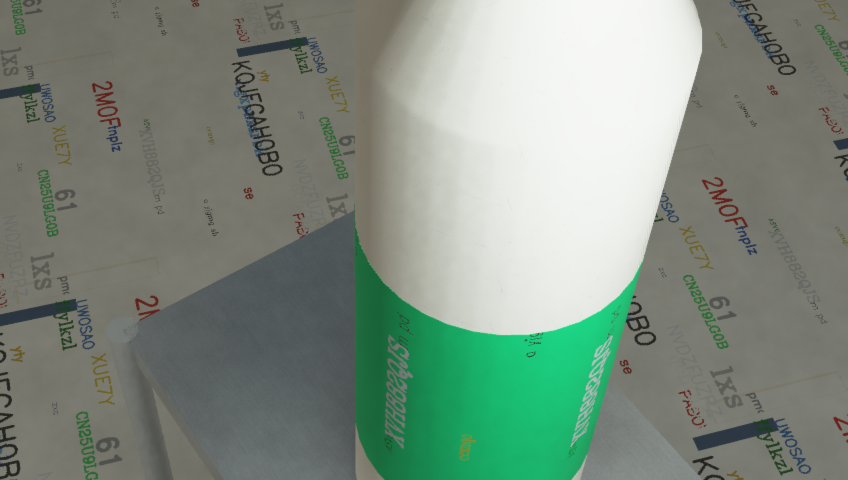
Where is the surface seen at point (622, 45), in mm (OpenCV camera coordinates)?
(45, -44, 301)

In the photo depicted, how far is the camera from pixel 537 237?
0.333 metres

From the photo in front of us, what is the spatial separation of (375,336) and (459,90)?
0.121 m

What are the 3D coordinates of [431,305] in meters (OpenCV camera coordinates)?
(0.002, 0.018, 0.366)

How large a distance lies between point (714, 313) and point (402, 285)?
35.97 inches

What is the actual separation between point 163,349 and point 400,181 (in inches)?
9.38

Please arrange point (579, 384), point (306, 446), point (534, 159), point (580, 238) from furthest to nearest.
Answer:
point (306, 446)
point (579, 384)
point (580, 238)
point (534, 159)

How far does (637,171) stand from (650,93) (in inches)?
0.95

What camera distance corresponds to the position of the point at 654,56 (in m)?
0.308

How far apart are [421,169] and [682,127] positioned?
1.096 metres

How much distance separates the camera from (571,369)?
1.285ft

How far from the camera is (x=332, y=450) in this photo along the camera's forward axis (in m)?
0.517

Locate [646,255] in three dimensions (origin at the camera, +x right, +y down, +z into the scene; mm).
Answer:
(215, 15, 1275)

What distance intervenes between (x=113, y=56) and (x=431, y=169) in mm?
1154

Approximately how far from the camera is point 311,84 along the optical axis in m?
1.398

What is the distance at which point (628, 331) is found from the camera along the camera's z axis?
121.9 cm

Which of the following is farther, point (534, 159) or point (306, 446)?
point (306, 446)

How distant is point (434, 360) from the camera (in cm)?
38.6

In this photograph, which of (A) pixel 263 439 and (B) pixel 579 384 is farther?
(A) pixel 263 439

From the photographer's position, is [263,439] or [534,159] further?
[263,439]

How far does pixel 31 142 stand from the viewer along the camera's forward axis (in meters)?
1.332

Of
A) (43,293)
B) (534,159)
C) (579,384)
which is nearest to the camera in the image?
(534,159)

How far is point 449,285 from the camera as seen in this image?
0.354m
